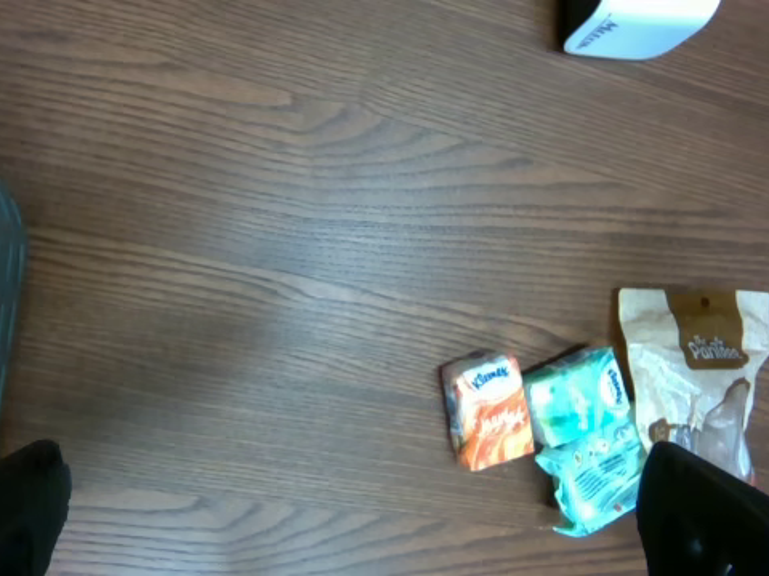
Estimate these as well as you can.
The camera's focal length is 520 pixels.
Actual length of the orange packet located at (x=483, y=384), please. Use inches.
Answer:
3.1
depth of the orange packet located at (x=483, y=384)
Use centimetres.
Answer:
36.1
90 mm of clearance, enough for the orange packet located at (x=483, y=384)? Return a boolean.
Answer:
true
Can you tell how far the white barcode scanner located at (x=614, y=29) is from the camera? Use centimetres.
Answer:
36.6
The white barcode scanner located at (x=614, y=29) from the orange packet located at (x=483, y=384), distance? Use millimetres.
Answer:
269
